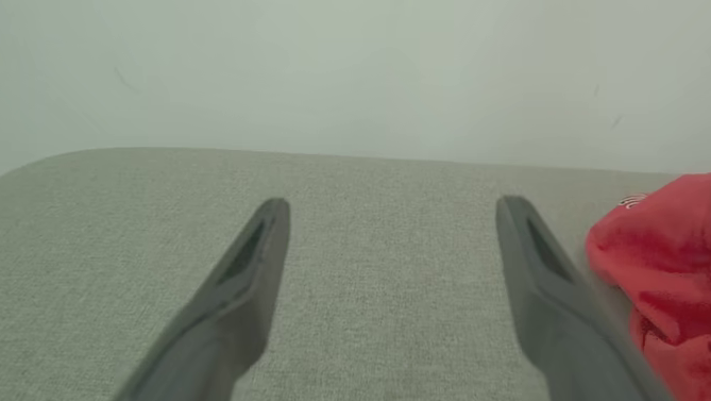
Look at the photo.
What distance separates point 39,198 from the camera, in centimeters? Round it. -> 41
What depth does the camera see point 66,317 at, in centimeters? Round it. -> 28
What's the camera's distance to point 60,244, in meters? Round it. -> 0.34
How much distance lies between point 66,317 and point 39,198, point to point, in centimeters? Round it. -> 17
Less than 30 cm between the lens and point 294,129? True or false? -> False
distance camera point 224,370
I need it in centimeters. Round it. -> 8
